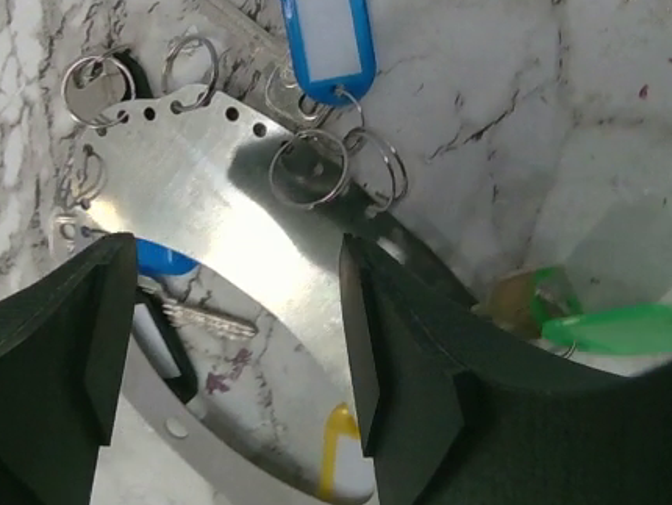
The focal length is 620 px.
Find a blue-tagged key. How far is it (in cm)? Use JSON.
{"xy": [324, 10], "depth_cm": 16.4}
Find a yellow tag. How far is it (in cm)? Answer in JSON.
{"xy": [339, 460], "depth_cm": 19.9}
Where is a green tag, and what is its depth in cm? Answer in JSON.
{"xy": [646, 329], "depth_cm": 14.1}
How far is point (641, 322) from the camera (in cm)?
13.9
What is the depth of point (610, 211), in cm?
15.1
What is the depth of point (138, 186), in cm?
19.8
